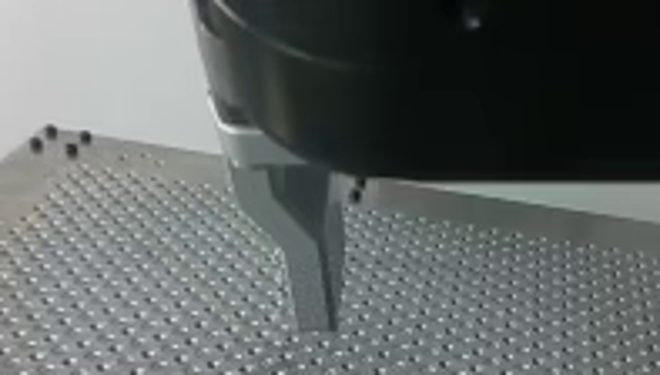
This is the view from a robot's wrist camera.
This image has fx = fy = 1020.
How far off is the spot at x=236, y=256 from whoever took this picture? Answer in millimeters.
751 millimeters
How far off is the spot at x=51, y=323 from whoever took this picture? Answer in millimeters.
657 millimeters
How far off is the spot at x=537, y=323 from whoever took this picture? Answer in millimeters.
696 millimeters
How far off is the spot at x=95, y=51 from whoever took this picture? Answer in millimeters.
1388 millimeters
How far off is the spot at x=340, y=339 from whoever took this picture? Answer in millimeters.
662 millimeters
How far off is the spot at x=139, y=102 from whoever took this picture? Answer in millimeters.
1406 millimeters
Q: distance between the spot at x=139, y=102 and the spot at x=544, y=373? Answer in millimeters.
888 millimeters
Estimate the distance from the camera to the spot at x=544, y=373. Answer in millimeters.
643 millimeters
